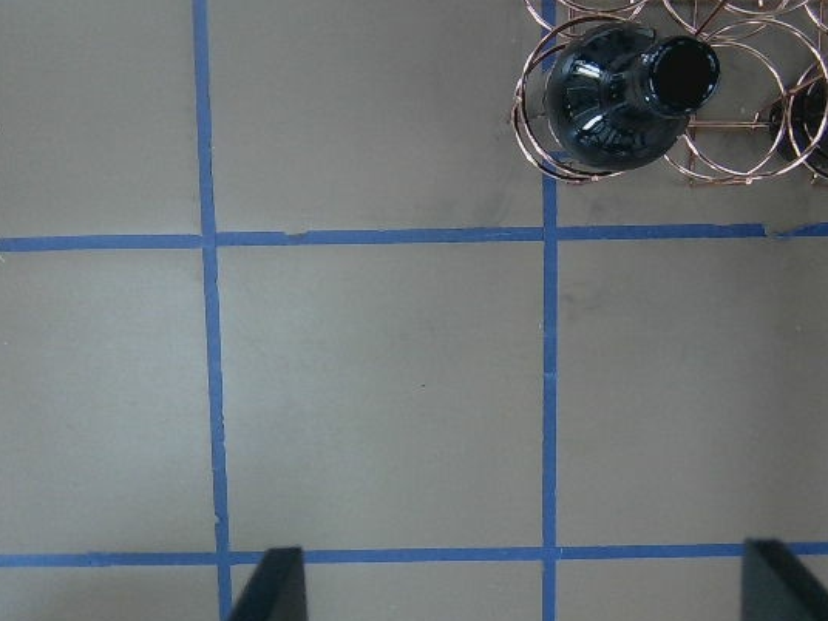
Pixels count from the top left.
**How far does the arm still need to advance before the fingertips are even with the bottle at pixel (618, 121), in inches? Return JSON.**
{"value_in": 7.3}

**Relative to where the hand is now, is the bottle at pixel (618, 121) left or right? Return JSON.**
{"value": "right"}

